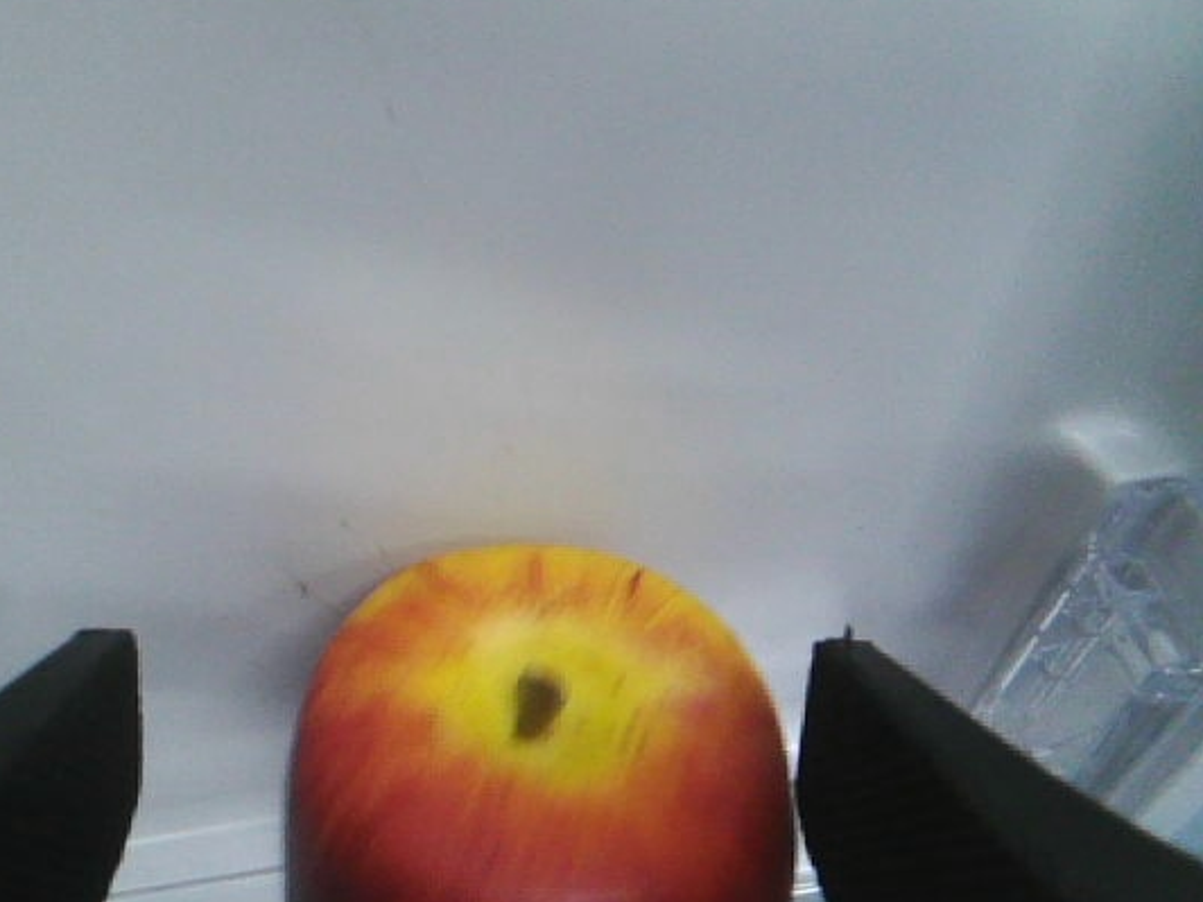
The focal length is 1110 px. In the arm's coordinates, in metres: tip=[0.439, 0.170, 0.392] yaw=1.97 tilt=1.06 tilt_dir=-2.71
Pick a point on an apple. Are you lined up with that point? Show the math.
Apple: at (539, 810)
Where the gripper would land if it went straight down: (482, 761)
Offset right in the image ≈ 0.006 m
Offset up in the image ≈ -0.006 m
Image right, in the arm's axes = (cos(yaw), sin(yaw)) = (cos(1.97), sin(1.97)) = (-0.389, 0.921)
Image up, in the arm's axes = (-sin(yaw), cos(yaw)) = (-0.921, -0.389)
Move = offset right * image right + offset up * image up = 0.006 * (-0.389, 0.921) + (-0.006) * (-0.921, -0.389) = (0.003, 0.008) m
Goal = tip + move = (0.439, 0.170) + (0.003, 0.008) = (0.442, 0.178) m
Distance to move = sqrt(0.003^2 + 0.008^2) = 0.009 m
Lined up (within 0.02 m)? 0.009 < 0.02, so yes
